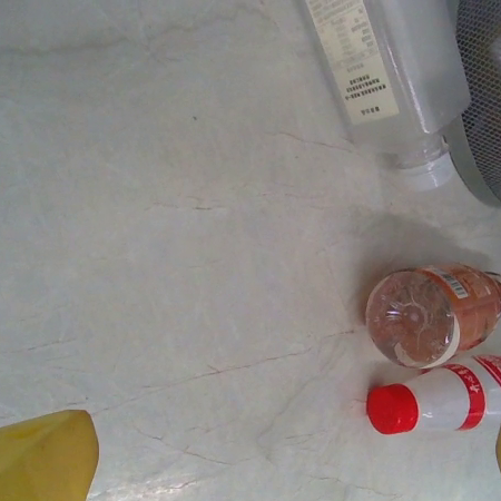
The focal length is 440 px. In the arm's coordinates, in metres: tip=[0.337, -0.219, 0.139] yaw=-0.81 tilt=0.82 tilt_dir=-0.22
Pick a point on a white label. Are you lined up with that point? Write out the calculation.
White label: pixel (342, 25)
Where the gripper would land if lowered straight down: (107, 347)
Error right in the picture: about 0.103 m
Error up in the picture: about 0.150 m
Picture right, in the arm's axes = (cos(yaw), sin(yaw)) = (cos(-0.81), sin(-0.81)) = (0.689, -0.724)
Picture up, in the arm's axes = (-sin(yaw), cos(yaw)) = (0.724, 0.689)
Move = error right * picture right + error up * picture up = 0.103 * (0.689, -0.724) + 0.150 * (0.724, 0.689) = (0.180, 0.029) m
Goal = tip + move = (0.337, -0.219) + (0.180, 0.029) = (0.517, -0.190) m
Length of the move = sqrt(0.180^2 + 0.029^2) = 0.182 m
Lined up (within 0.02 m)? 0.182 >= 0.02, so no
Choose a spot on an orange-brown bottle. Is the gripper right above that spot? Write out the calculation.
Orange-brown bottle: pixel (434, 312)
Where the gripper would land if lowered straight down: (107, 347)
Error right in the picture: about 0.153 m
Error up in the picture: about 0.006 m
Picture right, in the arm's axes = (cos(yaw), sin(yaw)) = (cos(-0.81), sin(-0.81)) = (0.689, -0.724)
Picture up, in the arm's axes = (-sin(yaw), cos(yaw)) = (0.724, 0.689)
Move = error right * picture right + error up * picture up = 0.153 * (0.689, -0.724) + 0.006 * (0.724, 0.689) = (0.110, -0.107) m
Goal = tip + move = (0.337, -0.219) + (0.110, -0.107) = (0.447, -0.326) m
Length of the move = sqrt(0.110^2 + (-0.107)^2) = 0.153 m
Lined up (within 0.02 m)? 0.153 >= 0.02, so no
